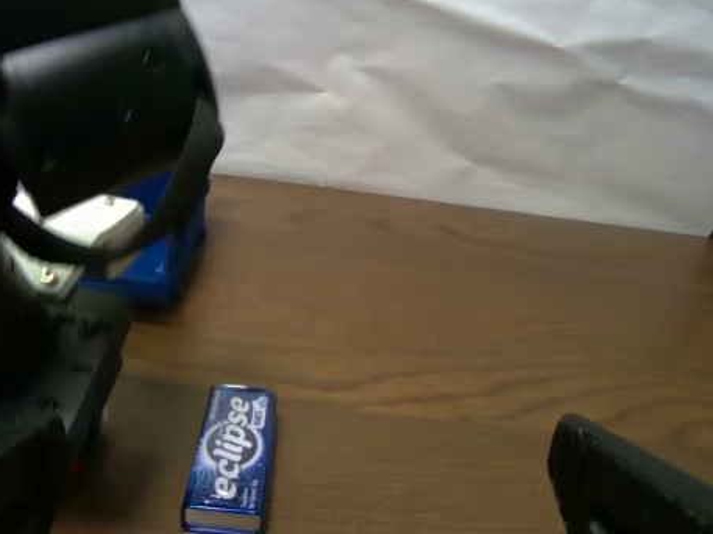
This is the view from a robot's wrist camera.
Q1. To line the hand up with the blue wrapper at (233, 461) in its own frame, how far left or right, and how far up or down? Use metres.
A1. The gripper should go 0.041 m left and 0.133 m down.

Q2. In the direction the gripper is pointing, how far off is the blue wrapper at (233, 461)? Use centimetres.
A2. It's 9.9 cm.

